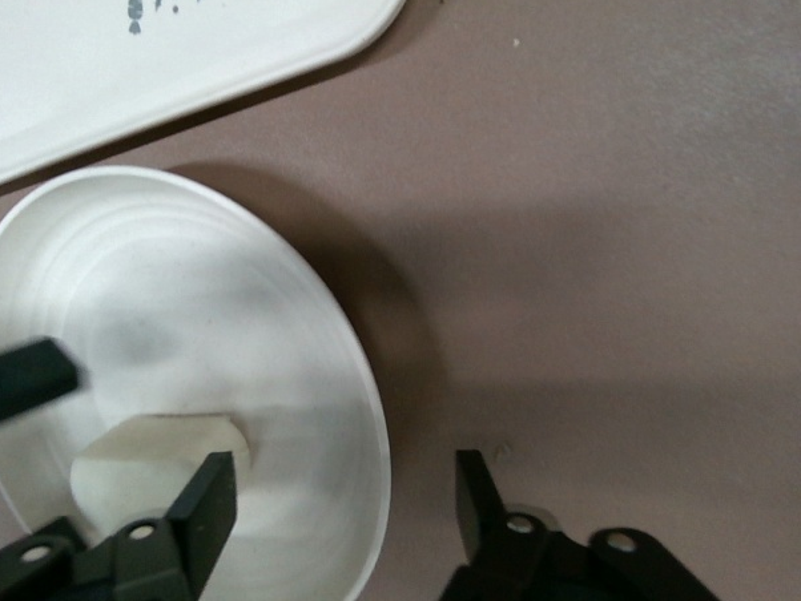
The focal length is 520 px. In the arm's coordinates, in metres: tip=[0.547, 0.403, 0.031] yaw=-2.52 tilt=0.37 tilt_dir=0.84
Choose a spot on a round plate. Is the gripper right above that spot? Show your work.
Round plate: pixel (186, 311)
Where the gripper would land: (371, 437)
Offset right in the picture ≈ -0.081 m
Offset up in the picture ≈ 0.040 m
Picture right, in the arm's axes = (cos(yaw), sin(yaw)) = (cos(-2.52), sin(-2.52)) = (-0.813, -0.582)
Picture up, in the arm's axes = (-sin(yaw), cos(yaw)) = (0.582, -0.813)
Move = offset right × picture right + offset up × picture up = -0.081 × (-0.813, -0.582) + 0.040 × (0.582, -0.813) = (0.089, 0.015) m
Target = tip + move = (0.547, 0.403) + (0.089, 0.015) = (0.636, 0.418) m
Distance to move = √(0.089² + 0.015²) = 0.090 m
Lined up (within 0.02 m)? 0.090 ≥ 0.02, so no
